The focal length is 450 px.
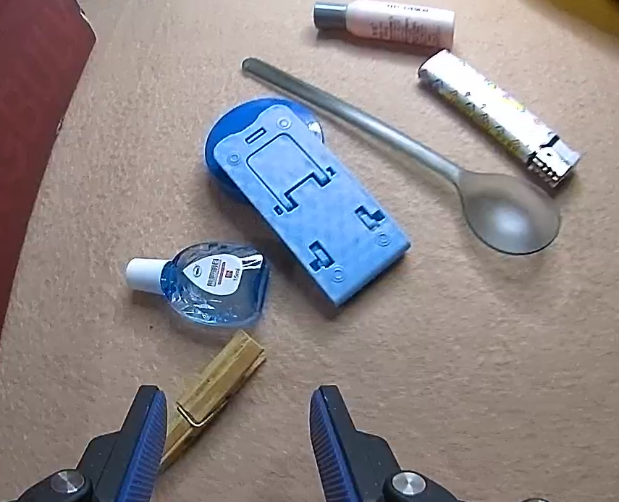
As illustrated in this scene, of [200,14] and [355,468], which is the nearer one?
[355,468]

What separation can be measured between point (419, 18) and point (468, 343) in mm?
151

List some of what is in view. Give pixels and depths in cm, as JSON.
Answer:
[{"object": "grey spoon", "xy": [416, 157], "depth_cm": 17.8}, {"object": "pink bottle", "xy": [387, 23], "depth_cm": 19.9}, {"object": "blue eye-drop bottle", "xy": [206, 287], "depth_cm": 15.2}, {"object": "blue plastic stand", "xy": [308, 200], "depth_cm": 16.3}, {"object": "patterned lighter", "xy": [496, 121], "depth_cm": 17.7}, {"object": "wooden clothespin", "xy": [217, 396], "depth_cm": 14.3}]

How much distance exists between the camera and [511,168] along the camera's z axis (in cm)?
17.8

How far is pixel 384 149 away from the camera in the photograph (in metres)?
0.187

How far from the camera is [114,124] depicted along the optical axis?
0.209 metres

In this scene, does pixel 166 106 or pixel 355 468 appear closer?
pixel 355 468

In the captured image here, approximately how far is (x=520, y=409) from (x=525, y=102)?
140mm

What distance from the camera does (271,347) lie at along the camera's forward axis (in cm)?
15.8

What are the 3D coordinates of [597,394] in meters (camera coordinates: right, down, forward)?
(0.113, 0.051, 0.139)

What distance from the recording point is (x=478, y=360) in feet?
0.492

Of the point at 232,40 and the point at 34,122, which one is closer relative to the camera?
the point at 34,122

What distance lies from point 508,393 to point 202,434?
4.40 inches

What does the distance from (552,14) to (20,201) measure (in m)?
0.318

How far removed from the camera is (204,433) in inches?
5.82

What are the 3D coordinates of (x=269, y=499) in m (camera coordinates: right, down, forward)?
(-0.011, 0.086, 0.137)

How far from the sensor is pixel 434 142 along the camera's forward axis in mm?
186

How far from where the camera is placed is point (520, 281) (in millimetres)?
160
